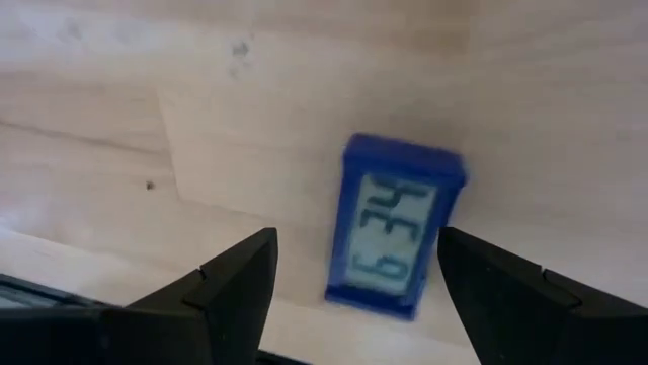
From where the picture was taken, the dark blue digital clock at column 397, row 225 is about 0.10 m away.
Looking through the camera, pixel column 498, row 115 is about 0.09 m away.
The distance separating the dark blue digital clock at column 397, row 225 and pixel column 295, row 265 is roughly 0.06 m.
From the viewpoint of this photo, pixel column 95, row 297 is 0.21 m away.
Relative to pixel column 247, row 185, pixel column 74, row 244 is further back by 0.06 m.
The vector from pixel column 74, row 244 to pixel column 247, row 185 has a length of 0.13 m.
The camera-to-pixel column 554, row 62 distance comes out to 0.08 m.
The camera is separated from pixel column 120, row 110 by 0.13 m.
